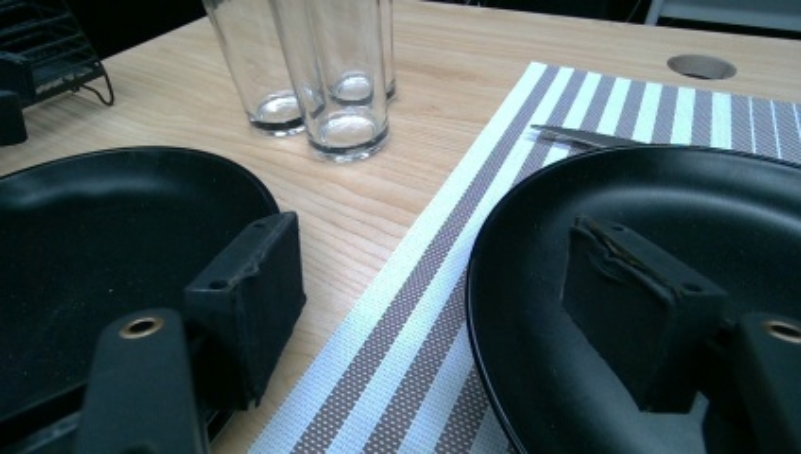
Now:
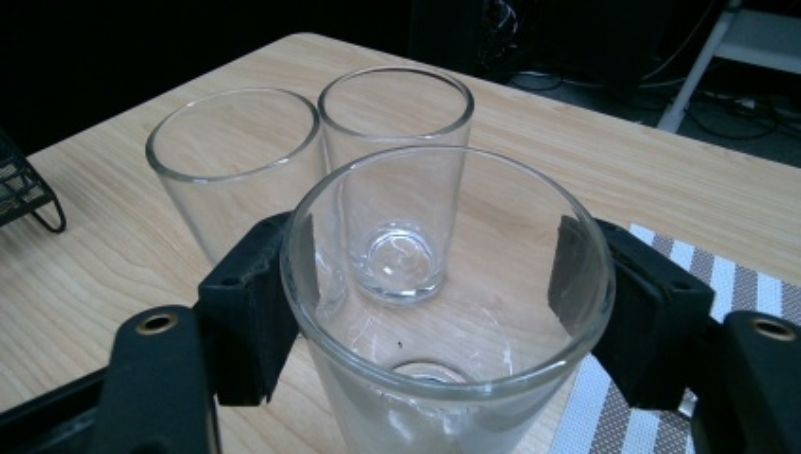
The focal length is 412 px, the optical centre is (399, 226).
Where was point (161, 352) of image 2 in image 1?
on the gripper
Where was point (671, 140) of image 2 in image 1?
[570, 21]
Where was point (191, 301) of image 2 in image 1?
[214, 125]
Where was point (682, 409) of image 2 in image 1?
[549, 136]
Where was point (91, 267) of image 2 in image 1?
[138, 119]
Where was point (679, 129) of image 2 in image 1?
hidden
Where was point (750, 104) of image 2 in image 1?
hidden
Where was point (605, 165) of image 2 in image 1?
[517, 37]
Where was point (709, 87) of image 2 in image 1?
hidden
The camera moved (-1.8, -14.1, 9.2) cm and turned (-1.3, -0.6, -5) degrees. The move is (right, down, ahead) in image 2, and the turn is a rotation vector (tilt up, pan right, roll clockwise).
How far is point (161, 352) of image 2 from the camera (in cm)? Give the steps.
In image 1: it moves with the camera, so can't triangulate
Depth by eye ~ 5.8 cm
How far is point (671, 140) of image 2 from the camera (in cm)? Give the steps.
In image 1: (570, 21)
Lens distortion: small
Corrected for the turn = (570, 21) rotated by (1.3, 0.6, 5) degrees = (595, 24)
Disparity in y = 24 - 140 = -116 px
Pixels from centre = 24 - 226 = -202 px
Depth = (focal length * move down - pixels from centre * move ahead) / disparity = (412 * (-14.1) - (-202) * 9.2) / (-116) = (-5809.2 - (-1858.4)) / (-116) = -3950.8 / (-116) = 34.1 cm
